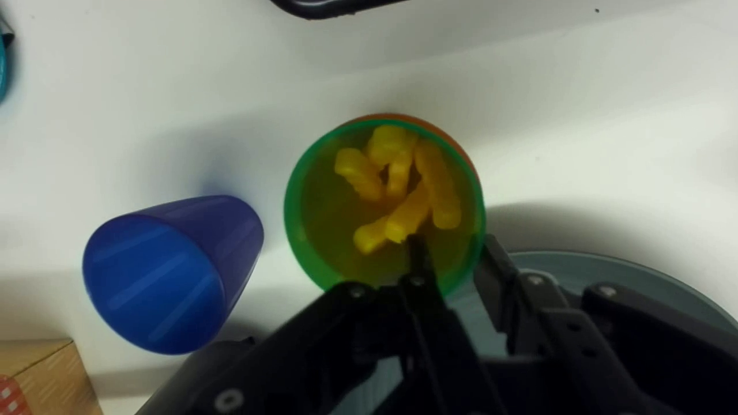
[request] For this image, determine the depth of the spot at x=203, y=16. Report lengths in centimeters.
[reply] Roughly 24.5cm.
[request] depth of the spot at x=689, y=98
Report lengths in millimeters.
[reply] That's 219mm.
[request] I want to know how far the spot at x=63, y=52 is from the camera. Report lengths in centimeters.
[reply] 26.6cm, roughly.
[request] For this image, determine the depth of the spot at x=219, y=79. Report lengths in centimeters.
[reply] About 25.6cm from the camera.
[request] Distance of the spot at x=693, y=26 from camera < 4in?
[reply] no
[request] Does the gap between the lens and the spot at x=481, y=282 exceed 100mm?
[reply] yes
